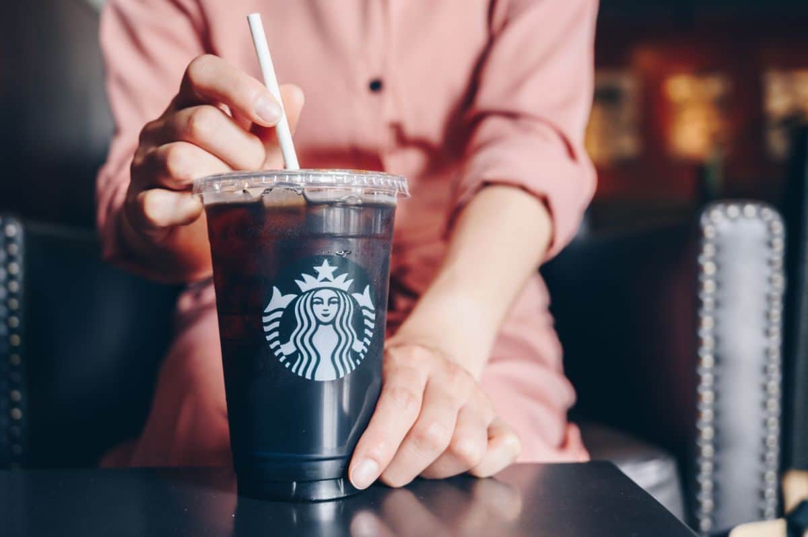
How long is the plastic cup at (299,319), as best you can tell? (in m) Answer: 0.156
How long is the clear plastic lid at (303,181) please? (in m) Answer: 0.098
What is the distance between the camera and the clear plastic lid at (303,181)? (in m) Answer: 0.527
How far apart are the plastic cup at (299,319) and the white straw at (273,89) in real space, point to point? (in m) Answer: 0.115
